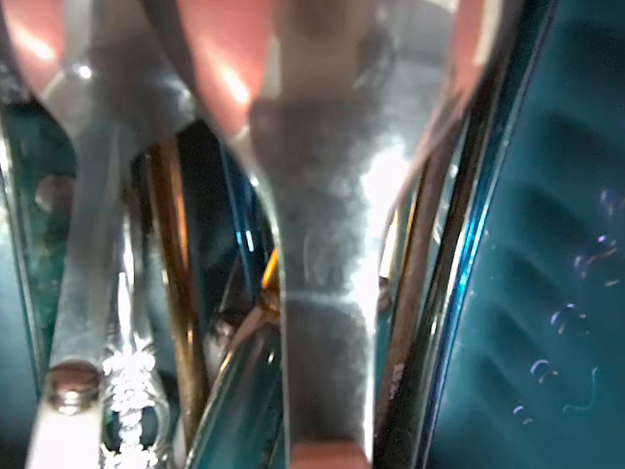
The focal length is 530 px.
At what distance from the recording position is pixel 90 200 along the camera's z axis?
0.272 feet

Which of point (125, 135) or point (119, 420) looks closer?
point (125, 135)

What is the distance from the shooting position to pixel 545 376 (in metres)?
0.111

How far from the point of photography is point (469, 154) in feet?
0.349

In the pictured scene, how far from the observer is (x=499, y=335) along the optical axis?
12.3 centimetres

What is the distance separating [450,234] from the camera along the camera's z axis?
114mm

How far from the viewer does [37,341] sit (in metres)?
0.106

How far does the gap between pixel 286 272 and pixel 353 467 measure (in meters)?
0.027

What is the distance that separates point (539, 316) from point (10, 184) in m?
0.102

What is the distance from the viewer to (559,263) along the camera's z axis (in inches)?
4.05

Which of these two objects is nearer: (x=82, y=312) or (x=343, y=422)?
(x=343, y=422)

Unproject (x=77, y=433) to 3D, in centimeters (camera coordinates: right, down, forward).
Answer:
(-4.1, 3.3, 9.4)

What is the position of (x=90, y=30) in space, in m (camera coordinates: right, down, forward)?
(-0.027, -0.023, 0.068)

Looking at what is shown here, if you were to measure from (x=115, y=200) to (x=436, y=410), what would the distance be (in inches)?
3.91

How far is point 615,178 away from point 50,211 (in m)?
0.096

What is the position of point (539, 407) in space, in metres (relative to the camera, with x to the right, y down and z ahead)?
(0.050, 0.036, 0.114)

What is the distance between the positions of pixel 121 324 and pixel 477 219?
0.075m

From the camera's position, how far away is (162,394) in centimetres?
10.9

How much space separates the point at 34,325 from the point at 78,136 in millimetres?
45

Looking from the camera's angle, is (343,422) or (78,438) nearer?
(343,422)

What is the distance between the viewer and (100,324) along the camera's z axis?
9.3cm
